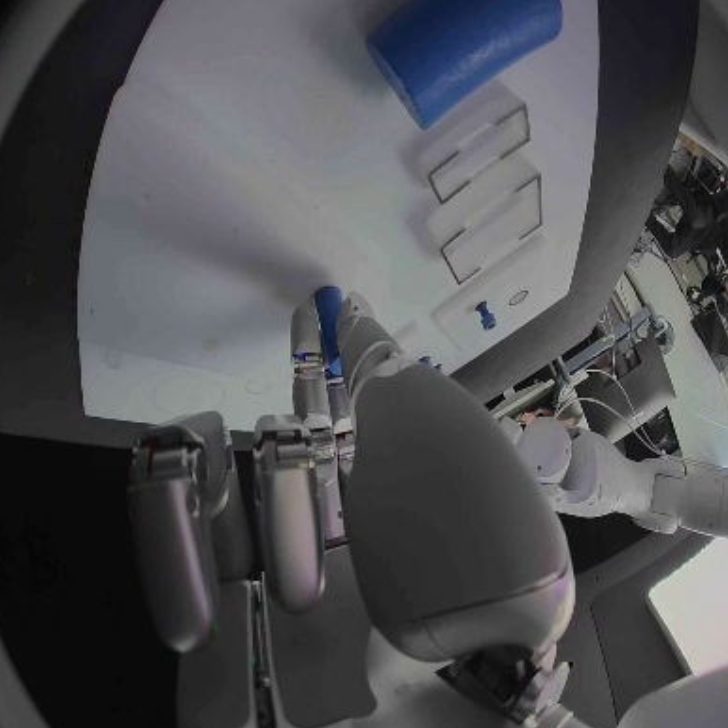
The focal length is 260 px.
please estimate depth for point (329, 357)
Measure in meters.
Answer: ~0.14 meters.
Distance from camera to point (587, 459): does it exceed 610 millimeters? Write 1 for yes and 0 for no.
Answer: 0
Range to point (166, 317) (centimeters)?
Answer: ~13 centimeters.
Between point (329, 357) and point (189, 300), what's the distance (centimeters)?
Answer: ~9 centimeters.
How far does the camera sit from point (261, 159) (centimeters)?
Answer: ~9 centimeters.
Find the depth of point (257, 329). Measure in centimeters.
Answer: ~16 centimeters.
